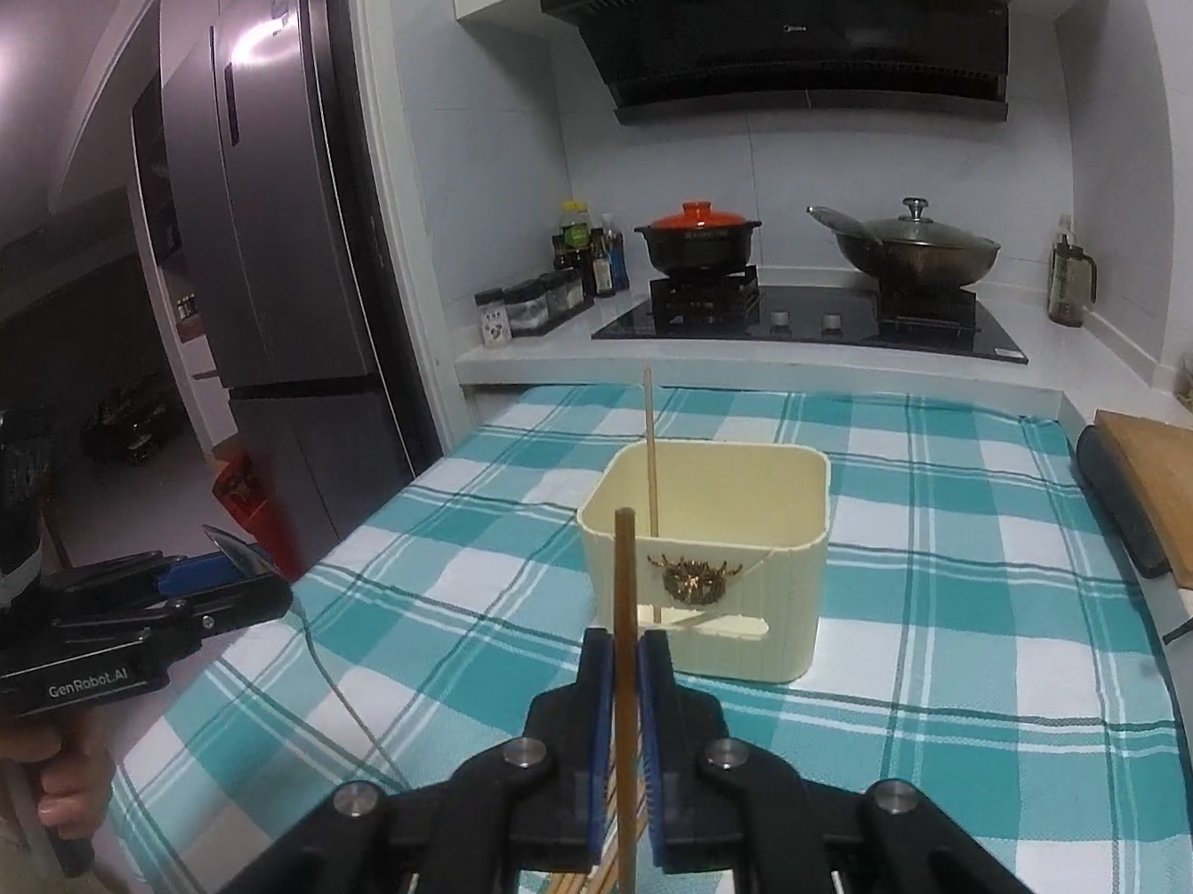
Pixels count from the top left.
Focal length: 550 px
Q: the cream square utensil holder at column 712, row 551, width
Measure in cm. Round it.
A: 15 cm.
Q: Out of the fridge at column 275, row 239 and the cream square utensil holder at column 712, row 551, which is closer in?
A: The cream square utensil holder.
